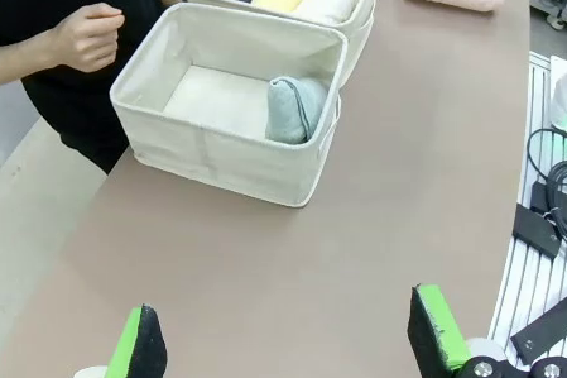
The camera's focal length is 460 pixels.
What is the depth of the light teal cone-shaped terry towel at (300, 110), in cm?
57.3
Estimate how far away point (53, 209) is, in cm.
167.4
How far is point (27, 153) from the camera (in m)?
1.827
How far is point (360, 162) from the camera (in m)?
0.664
